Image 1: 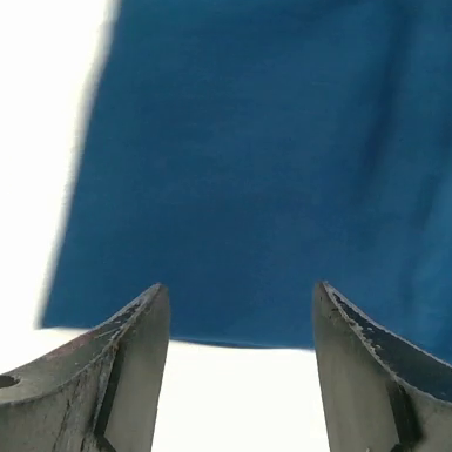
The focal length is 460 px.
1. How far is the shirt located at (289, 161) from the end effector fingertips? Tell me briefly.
The fingertips are 0.113 m from the shirt located at (289, 161).
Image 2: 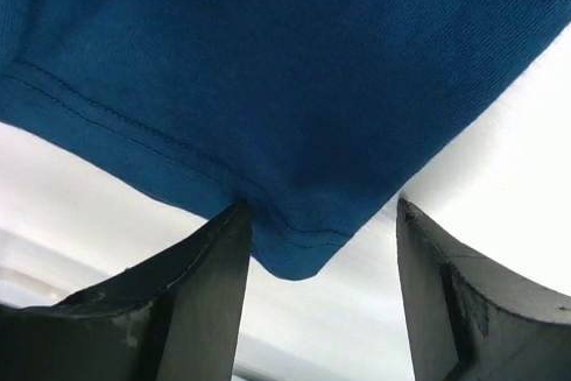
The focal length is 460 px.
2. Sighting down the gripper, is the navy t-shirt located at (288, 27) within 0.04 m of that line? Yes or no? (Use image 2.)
No.
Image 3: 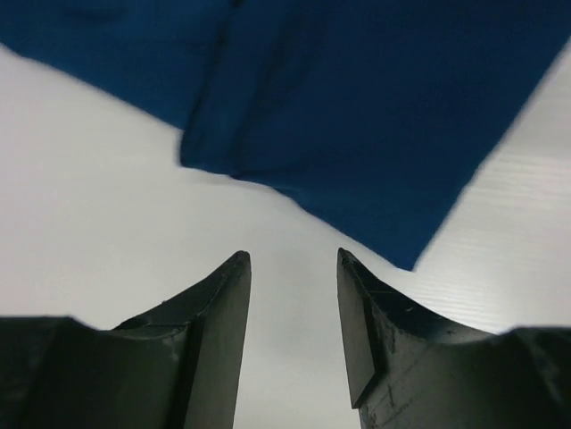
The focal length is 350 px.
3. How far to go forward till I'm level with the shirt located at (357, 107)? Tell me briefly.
Looks like 0.123 m.
